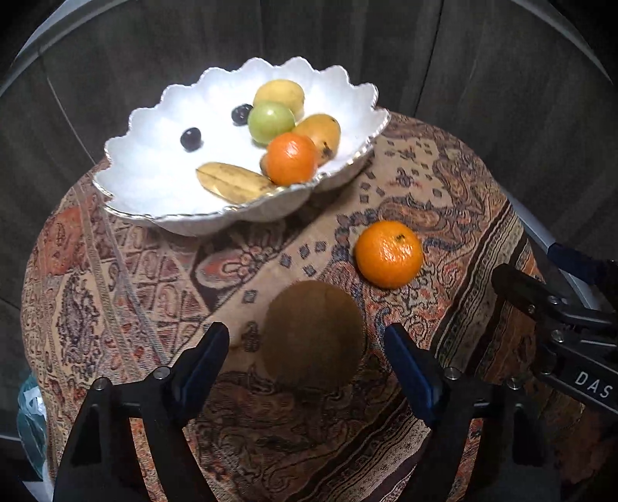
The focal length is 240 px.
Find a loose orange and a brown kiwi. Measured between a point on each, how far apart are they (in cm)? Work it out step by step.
Loose orange: at (388, 255), depth ~ 14.1 cm
Brown kiwi: at (313, 334), depth ~ 10.8 cm
Difference in the image plane ~ 6.1 cm
Depth difference = 14.1 - 10.8 = 3.3 cm
Distance = sqrt(difference in the image plane**2 + depth difference**2) = sqrt(6.1**2 + 3.3**2) = 6.9 cm
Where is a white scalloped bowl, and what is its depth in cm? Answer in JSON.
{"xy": [155, 189], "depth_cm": 18.8}
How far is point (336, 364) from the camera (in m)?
0.107
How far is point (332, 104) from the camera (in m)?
0.228
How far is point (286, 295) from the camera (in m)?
0.123
